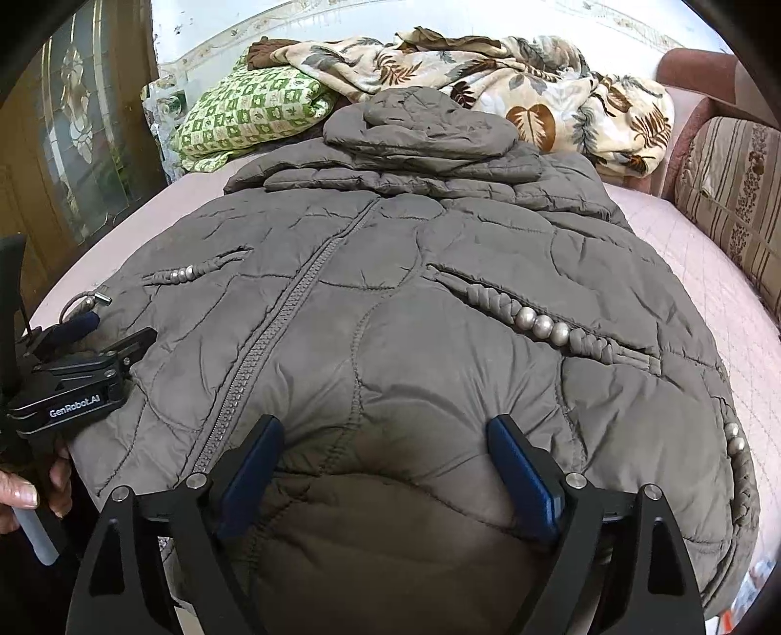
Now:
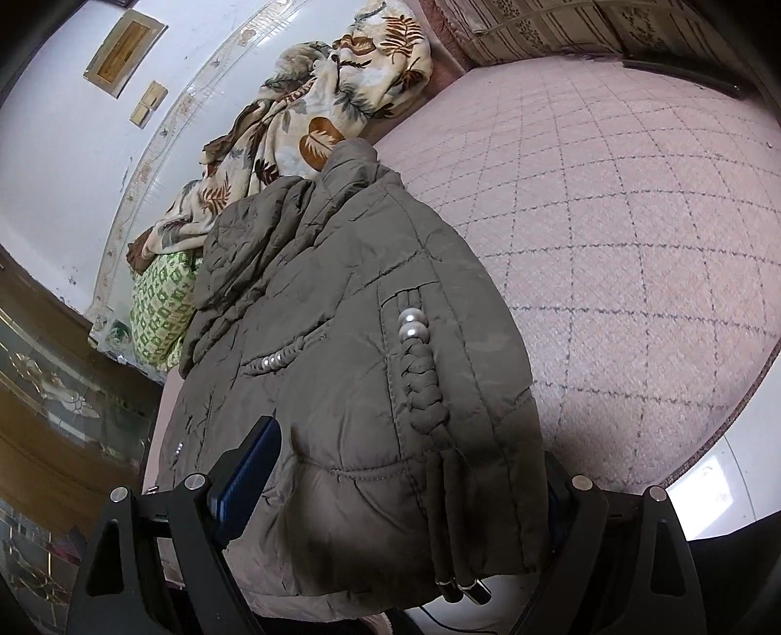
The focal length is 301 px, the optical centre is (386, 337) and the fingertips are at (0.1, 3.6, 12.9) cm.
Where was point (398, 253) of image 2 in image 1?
[709, 353]
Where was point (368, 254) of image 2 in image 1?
[679, 323]
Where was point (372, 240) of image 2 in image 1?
[686, 314]
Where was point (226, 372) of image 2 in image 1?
[379, 246]
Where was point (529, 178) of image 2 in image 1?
[736, 369]
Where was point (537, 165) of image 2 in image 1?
[740, 365]
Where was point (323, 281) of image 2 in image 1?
[615, 290]
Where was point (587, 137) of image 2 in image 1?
[762, 376]
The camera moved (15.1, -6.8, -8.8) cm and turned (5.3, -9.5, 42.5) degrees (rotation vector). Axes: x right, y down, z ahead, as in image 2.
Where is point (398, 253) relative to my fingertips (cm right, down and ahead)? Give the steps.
Match in image 1: (709, 353)
Lens distortion: too large to triangulate
Estimated depth ≈ 16.5 cm
Right of the camera = (x − centre x) × depth / focal length = (398 − 386) × 16.5 / 301 = 0.7 cm
Down from the camera = (y − centre y) × depth / focal length = (253 − 337) × 16.5 / 301 = -4.6 cm
Offset = (right, down, depth) − fingertips = (0.7, -4.6, 16.5) − (0.1, 3.6, 12.9) = (0.6, -8.2, 3.6) cm
Between the fingers? no
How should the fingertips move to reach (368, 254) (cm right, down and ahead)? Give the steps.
Match in image 1: (679, 323)
Lens distortion: too large to triangulate
Estimated depth ≈ 18.5 cm
Right of the camera = (x − centre x) × depth / focal length = (368 − 386) × 18.5 / 301 = -1.1 cm
Down from the camera = (y − centre y) × depth / focal length = (254 − 337) × 18.5 / 301 = -5.1 cm
Offset = (right, down, depth) − fingertips = (-1.1, -5.1, 18.5) − (0.1, 3.6, 12.9) = (-1.2, -8.7, 5.6) cm
Between the fingers? no
